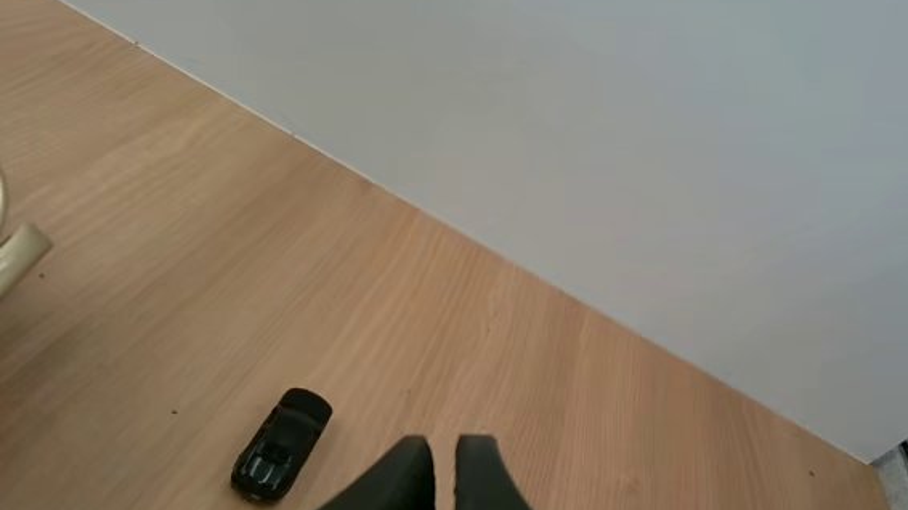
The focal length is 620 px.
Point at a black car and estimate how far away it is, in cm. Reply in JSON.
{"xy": [265, 470], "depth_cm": 28.6}
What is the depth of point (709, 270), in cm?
50.3
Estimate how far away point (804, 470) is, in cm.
53.4
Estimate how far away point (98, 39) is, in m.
0.469
